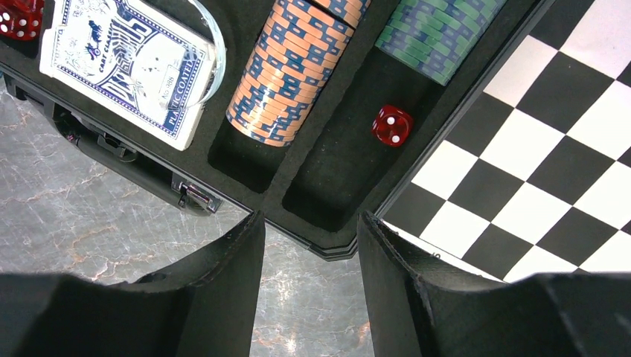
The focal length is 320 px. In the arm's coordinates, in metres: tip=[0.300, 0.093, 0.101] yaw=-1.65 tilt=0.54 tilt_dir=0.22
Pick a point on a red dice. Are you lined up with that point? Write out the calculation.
Red dice: at (24, 33)
Spot straight below the gripper: (329, 170)
Error right in the image ≈ -0.185 m
Error up in the image ≈ 0.083 m
Image right, in the arm's axes = (cos(yaw), sin(yaw)) = (cos(-1.65), sin(-1.65)) = (-0.079, -0.997)
Image up, in the arm's axes = (-sin(yaw), cos(yaw)) = (0.997, -0.079)
Move = error right * image right + error up * image up = -0.185 * (-0.079, -0.997) + 0.083 * (0.997, -0.079) = (0.097, 0.178) m
Target = tip + move = (0.300, 0.093) + (0.097, 0.178) = (0.397, 0.271) m
Distance to move = sqrt(0.097^2 + 0.178^2) = 0.203 m
Lined up (within 0.02 m)? 0.203 >= 0.02, so no
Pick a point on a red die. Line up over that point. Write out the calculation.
Red die: at (393, 123)
Spot straight below the gripper: (329, 170)
Error right in the image ≈ 0.037 m
Error up in the image ≈ 0.035 m
Image right, in the arm's axes = (cos(yaw), sin(yaw)) = (cos(-1.65), sin(-1.65)) = (-0.079, -0.997)
Image up, in the arm's axes = (-sin(yaw), cos(yaw)) = (0.997, -0.079)
Move = error right * image right + error up * image up = 0.037 * (-0.079, -0.997) + 0.035 * (0.997, -0.079) = (0.032, -0.040) m
Target = tip + move = (0.300, 0.093) + (0.032, -0.040) = (0.332, 0.053) m
Distance to move = sqrt(0.032^2 + (-0.040)^2) = 0.051 m
Lined up before the move (within 0.02 m)? 0.051 >= 0.02, so no
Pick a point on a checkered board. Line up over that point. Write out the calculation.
Checkered board: at (513, 204)
Spot straight below the gripper: (329, 170)
Error right in the image ≈ 0.128 m
Error up in the image ≈ -0.029 m
Image right, in the arm's axes = (cos(yaw), sin(yaw)) = (cos(-1.65), sin(-1.65)) = (-0.079, -0.997)
Image up, in the arm's axes = (-sin(yaw), cos(yaw)) = (0.997, -0.079)
Move = error right * image right + error up * image up = 0.128 * (-0.079, -0.997) + (-0.029) * (0.997, -0.079) = (-0.039, -0.125) m
Target = tip + move = (0.300, 0.093) + (-0.039, -0.125) = (0.261, -0.032) m
Distance to move = sqrt((-0.039)^2 + (-0.125)^2) = 0.131 m
Lined up before the move (within 0.02 m)? 0.131 >= 0.02, so no
